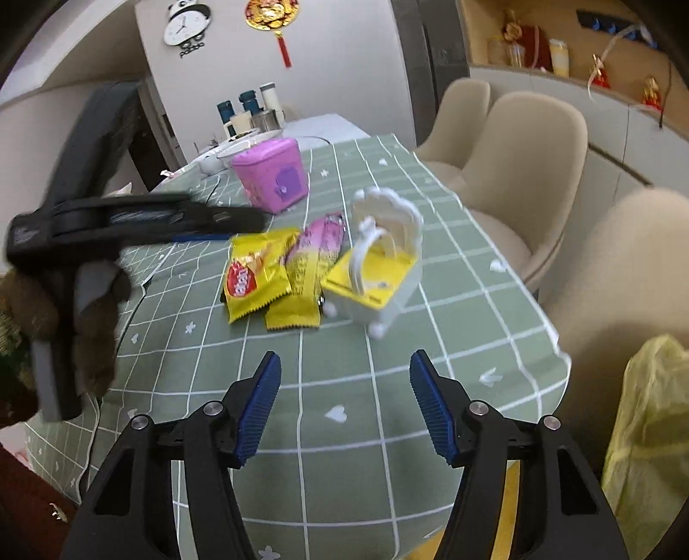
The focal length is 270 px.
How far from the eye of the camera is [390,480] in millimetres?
118

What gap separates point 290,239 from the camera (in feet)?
0.859

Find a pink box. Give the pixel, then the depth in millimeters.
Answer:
(273, 174), 310 millimeters

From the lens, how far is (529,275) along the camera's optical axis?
1.829ft

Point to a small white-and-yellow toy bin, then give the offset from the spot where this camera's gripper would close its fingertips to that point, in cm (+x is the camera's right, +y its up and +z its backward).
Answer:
[379, 275], offset (2.3, 4.6, -6.0)

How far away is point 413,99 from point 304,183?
5.915 ft

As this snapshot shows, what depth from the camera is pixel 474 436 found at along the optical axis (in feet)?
0.215

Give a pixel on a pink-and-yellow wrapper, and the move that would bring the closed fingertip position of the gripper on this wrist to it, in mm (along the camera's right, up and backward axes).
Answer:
(308, 275), offset (-31, 48, -84)

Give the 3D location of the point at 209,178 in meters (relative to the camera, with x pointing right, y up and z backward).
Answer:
(-0.356, 0.291, -0.589)

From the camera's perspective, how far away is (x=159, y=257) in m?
0.360

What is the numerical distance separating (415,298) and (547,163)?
25.27 inches

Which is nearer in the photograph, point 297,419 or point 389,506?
point 389,506

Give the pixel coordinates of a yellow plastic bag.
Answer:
(650, 430)

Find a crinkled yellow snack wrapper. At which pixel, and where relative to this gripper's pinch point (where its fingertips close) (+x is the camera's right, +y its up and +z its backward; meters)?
[254, 275], offset (-0.083, 0.049, -0.102)

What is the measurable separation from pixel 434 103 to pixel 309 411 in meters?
1.788

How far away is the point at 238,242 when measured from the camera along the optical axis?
0.281 m

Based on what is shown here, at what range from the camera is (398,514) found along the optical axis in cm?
10.2

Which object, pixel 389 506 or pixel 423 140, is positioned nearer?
pixel 389 506

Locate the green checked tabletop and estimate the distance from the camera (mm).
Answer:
[366, 387], 162 mm

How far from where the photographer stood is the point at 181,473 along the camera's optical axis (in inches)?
5.21

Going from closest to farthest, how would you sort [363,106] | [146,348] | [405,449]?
[405,449] < [146,348] < [363,106]

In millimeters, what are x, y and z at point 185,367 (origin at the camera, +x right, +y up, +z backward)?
(-143, -69, -200)

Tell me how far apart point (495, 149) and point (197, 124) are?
1.952 m
